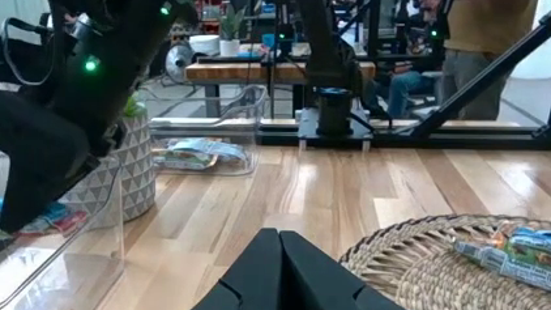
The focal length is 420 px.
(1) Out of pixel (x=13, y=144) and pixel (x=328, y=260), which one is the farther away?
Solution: pixel (x=13, y=144)
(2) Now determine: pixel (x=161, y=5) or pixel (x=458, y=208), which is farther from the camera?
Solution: pixel (x=458, y=208)
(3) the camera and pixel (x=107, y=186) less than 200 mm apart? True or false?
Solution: false
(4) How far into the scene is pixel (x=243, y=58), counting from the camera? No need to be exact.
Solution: approximately 2019 mm
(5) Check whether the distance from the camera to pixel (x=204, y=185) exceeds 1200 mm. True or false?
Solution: false
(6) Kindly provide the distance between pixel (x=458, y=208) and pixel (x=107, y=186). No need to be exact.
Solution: approximately 422 mm
